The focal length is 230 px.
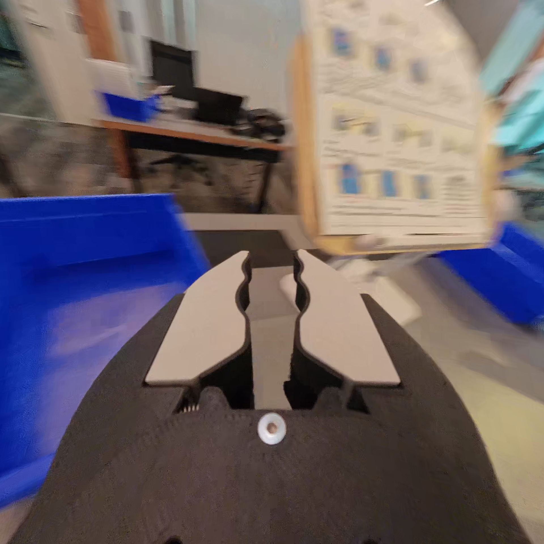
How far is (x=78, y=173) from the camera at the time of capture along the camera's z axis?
2.212 metres

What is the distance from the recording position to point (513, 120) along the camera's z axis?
4.450 m

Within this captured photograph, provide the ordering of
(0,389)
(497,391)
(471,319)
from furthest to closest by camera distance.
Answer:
1. (471,319)
2. (497,391)
3. (0,389)

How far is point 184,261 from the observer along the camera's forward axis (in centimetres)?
36.1

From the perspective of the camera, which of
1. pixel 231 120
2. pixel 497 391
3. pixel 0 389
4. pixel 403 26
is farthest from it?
pixel 231 120

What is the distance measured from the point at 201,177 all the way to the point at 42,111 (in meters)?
2.409

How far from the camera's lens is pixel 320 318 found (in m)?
0.081

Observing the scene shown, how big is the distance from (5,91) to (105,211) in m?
5.143

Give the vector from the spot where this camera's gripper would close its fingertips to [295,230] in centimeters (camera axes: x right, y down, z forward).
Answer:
(5.6, -9.0, 40.7)

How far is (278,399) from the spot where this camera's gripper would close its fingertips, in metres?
0.211

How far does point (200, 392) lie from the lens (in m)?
0.062

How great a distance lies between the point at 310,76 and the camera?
225mm

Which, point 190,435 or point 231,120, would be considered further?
point 231,120

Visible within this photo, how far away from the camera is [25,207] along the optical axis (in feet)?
0.905

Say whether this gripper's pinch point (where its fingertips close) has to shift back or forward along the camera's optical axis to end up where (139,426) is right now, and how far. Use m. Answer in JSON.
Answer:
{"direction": "back", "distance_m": 0.090}

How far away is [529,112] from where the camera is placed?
439.3 centimetres

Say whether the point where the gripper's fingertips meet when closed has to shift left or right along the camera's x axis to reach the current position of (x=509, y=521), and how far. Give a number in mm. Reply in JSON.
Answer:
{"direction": "right", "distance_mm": 41}

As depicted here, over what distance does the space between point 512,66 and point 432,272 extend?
7.690 metres

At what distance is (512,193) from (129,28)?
4.835 metres

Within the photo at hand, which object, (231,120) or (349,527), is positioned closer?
(349,527)

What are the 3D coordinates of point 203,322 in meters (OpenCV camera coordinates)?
(-0.024, 0.017, 0.080)

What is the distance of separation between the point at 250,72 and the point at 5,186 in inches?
137.27

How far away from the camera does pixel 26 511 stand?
18.1cm

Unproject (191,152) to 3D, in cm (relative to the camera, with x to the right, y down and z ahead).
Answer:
(-50.4, -75.3, 143.2)

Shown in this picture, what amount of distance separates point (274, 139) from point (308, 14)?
1.465 metres

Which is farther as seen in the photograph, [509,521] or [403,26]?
[403,26]

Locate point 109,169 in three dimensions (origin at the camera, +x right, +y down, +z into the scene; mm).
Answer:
(-1702, -1076, 2391)
